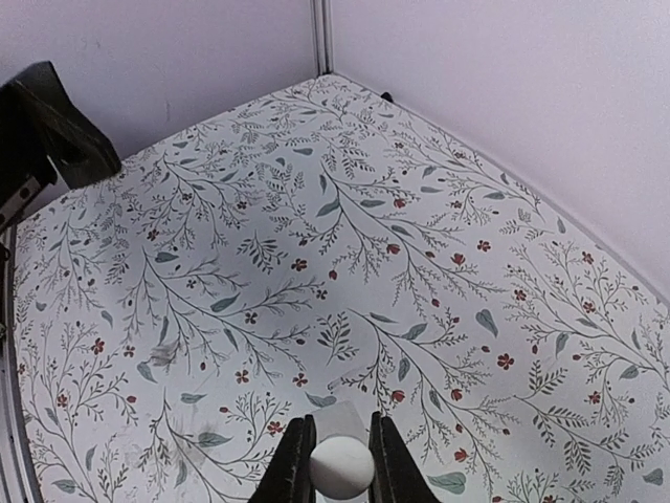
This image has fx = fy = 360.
> For this image, is the camera closer to point (79, 393) or not, when compared with point (42, 141)?
No.
> Relative to the camera, is point (633, 221) farther off than point (175, 158)?
No.
> Estimate the distance from the camera to point (264, 267). (Unit: centimeters) Leave out the unit.
38.6
> Tell me the distance from the viewpoint to point (246, 431). (Unit: centimeters) Leave out the unit.
27.6
